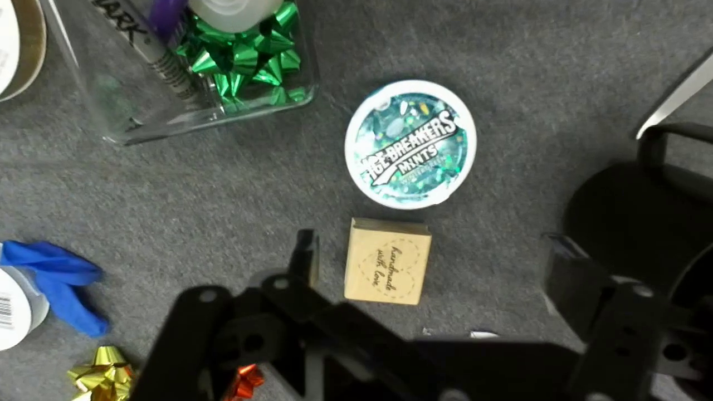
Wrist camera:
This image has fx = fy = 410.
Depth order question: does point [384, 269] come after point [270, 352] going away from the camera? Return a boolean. True
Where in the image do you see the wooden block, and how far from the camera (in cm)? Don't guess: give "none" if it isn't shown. [387, 262], 26cm
